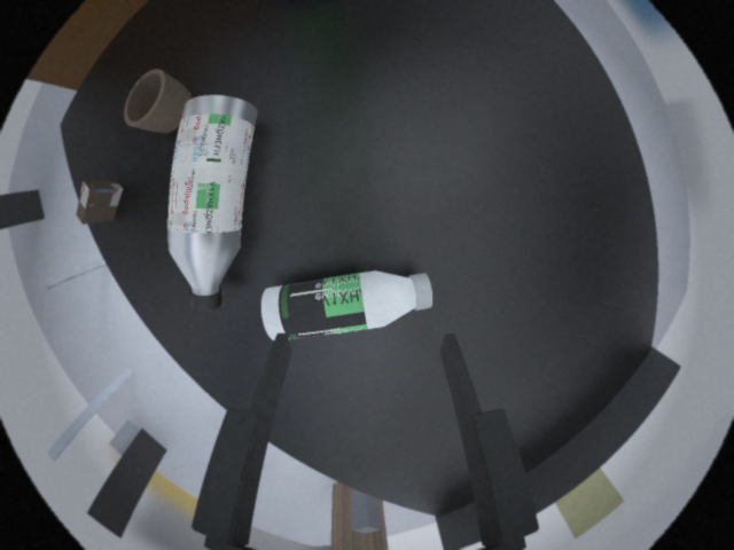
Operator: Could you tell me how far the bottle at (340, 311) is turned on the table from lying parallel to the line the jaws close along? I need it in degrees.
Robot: 9 deg
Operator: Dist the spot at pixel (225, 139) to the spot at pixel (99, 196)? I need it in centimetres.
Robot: 19.8 centimeters
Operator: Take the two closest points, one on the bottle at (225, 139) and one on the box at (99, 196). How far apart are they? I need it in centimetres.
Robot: 13.2 centimeters
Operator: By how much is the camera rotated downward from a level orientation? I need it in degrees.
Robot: 74 deg
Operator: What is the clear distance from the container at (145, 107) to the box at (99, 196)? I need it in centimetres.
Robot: 8.4 centimeters
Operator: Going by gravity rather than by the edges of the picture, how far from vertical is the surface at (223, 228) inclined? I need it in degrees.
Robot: 29 deg
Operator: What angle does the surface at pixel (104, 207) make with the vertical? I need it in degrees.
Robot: 0 deg
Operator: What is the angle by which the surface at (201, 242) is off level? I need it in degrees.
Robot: 30 deg
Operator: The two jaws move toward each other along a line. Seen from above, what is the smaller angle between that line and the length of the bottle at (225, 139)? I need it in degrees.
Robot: 82 deg
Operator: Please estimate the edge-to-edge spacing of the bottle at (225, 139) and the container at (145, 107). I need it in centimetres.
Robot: 3.3 centimeters
